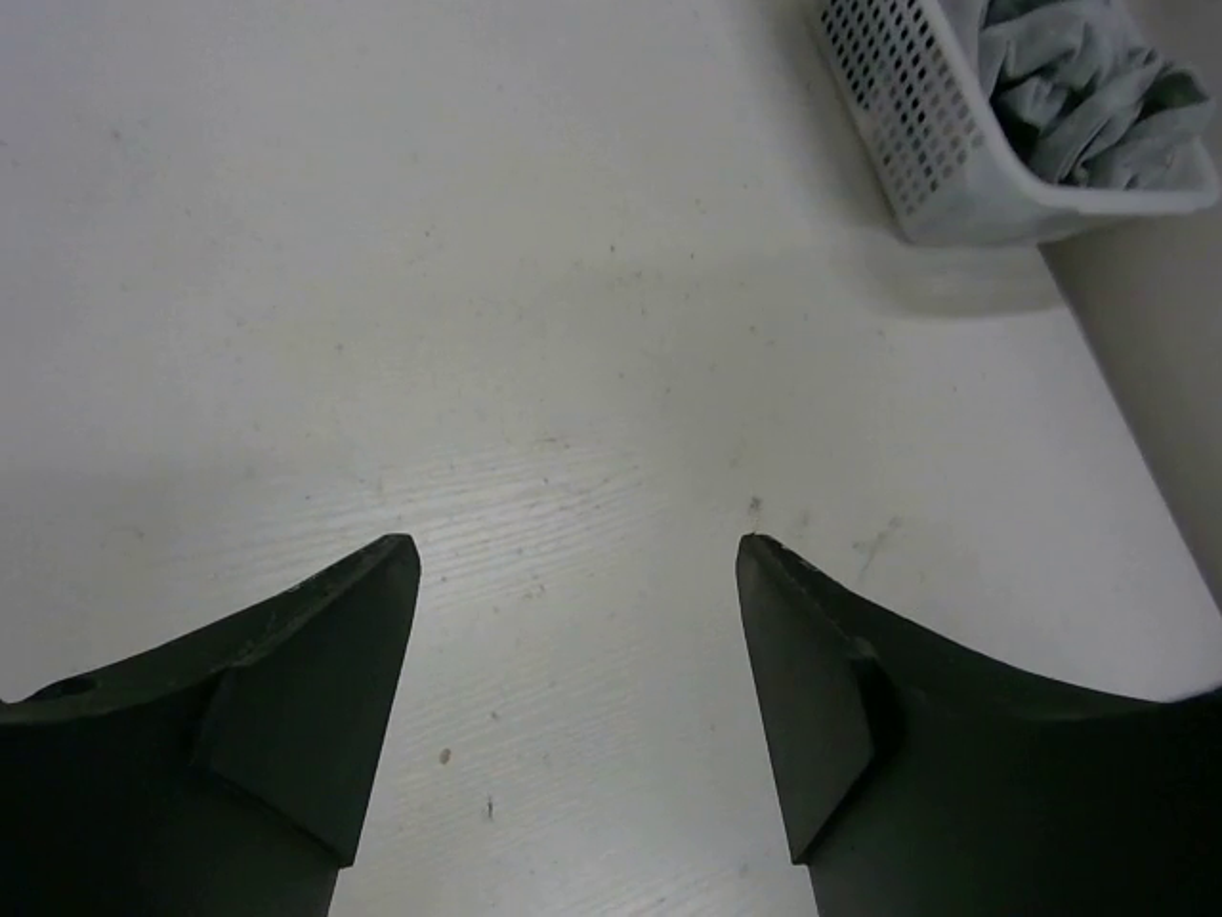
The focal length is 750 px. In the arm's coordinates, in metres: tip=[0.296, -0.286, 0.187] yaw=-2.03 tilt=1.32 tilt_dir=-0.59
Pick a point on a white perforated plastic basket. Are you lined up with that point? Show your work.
White perforated plastic basket: pixel (951, 176)
Where the gripper would land if lowered straight down: (396, 667)
Offset right in the image ≈ 0.295 m
Offset up in the image ≈ 0.306 m
Image right, in the arm's axes = (cos(yaw), sin(yaw)) = (cos(-2.03), sin(-2.03)) = (-0.443, -0.896)
Image up, in the arm's axes = (-sin(yaw), cos(yaw)) = (0.896, -0.443)
Move = offset right · image right + offset up · image up = 0.295 · (-0.443, -0.896) + 0.306 · (0.896, -0.443) = (0.143, -0.400) m
Target = tip + move = (0.296, -0.286) + (0.143, -0.400) = (0.439, -0.686) m
Length of the move = √(0.143² + (-0.400)²) = 0.425 m
Lined up (within 0.02 m)? 0.425 ≥ 0.02, so no
